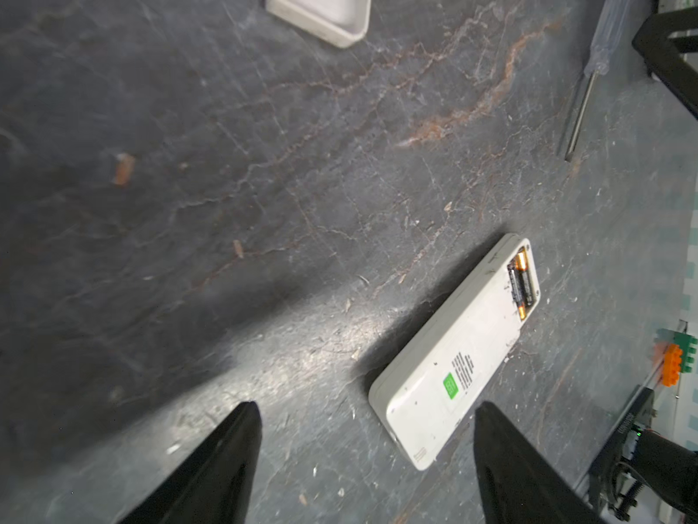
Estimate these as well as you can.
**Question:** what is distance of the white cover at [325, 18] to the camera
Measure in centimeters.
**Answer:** About 10.6 cm

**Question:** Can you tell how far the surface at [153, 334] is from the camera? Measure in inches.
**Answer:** About 4.0 in

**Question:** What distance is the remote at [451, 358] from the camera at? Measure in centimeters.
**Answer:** About 15.3 cm

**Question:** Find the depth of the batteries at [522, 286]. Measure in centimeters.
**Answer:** About 18.6 cm

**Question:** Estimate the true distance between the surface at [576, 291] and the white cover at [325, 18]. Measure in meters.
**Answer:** About 0.291 m

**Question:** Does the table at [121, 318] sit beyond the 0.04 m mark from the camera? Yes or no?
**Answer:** Yes

